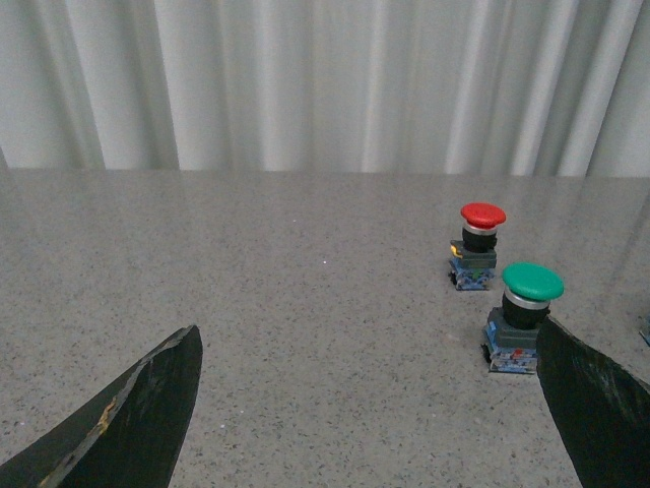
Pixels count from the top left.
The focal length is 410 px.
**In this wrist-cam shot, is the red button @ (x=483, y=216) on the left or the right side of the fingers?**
Right.

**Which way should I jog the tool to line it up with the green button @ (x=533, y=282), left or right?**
Right.

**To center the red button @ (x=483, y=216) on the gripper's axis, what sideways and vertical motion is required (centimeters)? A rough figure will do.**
Right: 13 cm, down: 8 cm.

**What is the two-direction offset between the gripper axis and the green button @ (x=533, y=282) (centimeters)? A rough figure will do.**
Right: 13 cm, down: 8 cm.

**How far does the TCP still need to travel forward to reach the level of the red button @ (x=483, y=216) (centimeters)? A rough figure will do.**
24 cm.

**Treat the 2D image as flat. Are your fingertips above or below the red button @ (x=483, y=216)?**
Below.

